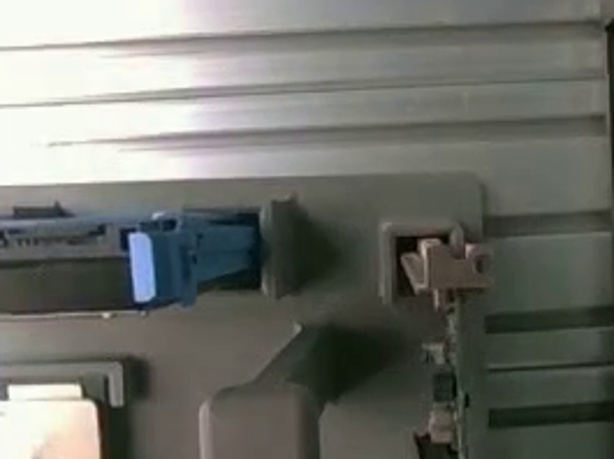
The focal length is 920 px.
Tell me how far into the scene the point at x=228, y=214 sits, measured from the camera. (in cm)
33.3
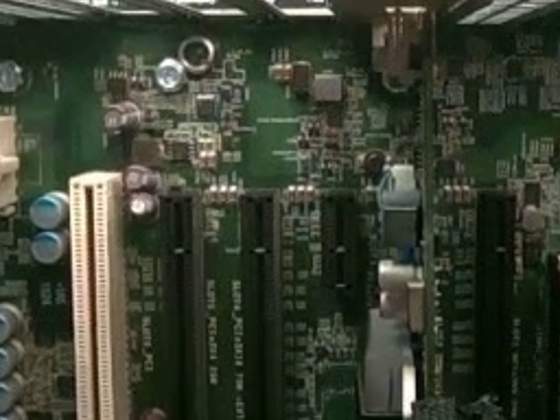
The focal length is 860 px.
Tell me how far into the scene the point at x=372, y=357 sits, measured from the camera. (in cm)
16.8
